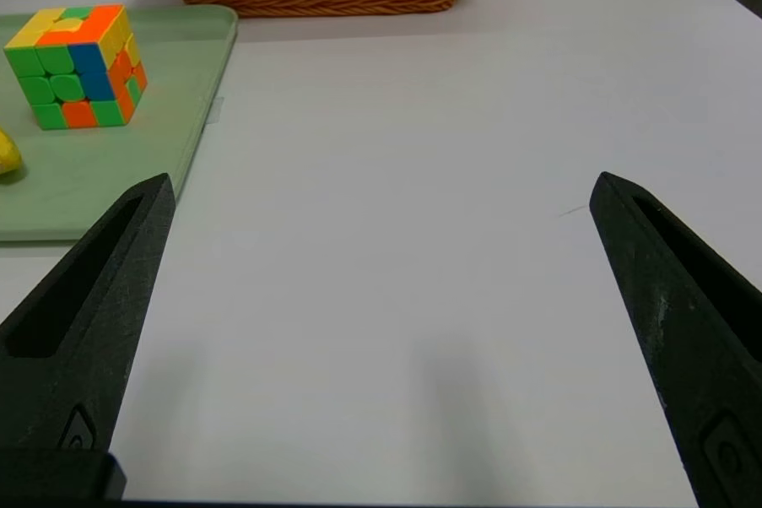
1. How much is the width of the small multicoloured puzzle cube? Round it.
It measures about 7 cm.
